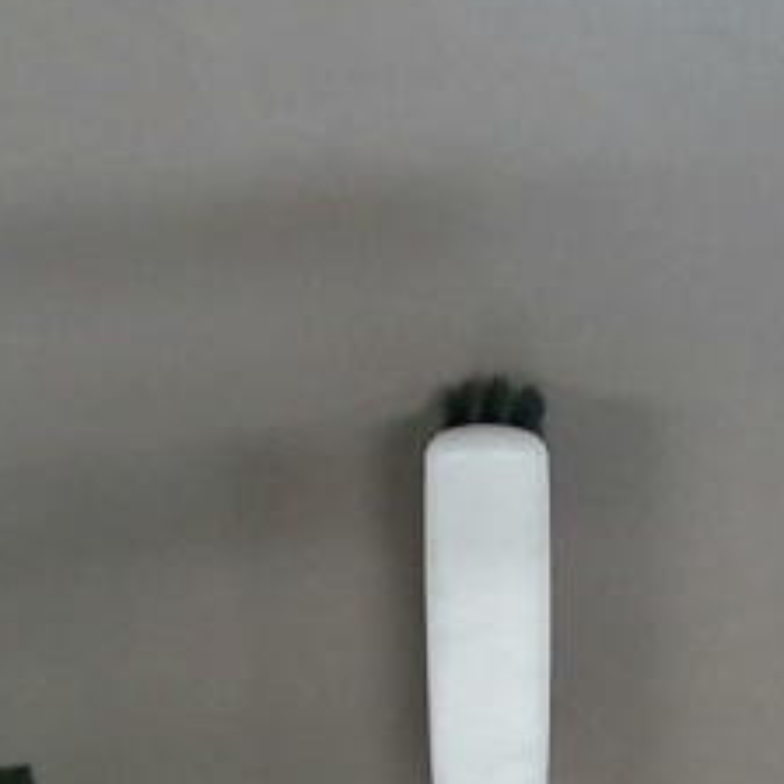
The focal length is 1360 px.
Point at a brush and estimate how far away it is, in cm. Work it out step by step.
Location: (488, 460)
Edges: (432, 752), (547, 752)
Size in pixels = 547 - 432 = 115 px
True size ≈ 3.6 cm
Distance from the camera = focal length × true size / size in pixels = 1360 × 3.6 / 115 = 42.6 cm
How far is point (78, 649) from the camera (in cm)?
47.5
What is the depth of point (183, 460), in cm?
46.4
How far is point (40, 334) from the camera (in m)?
0.457
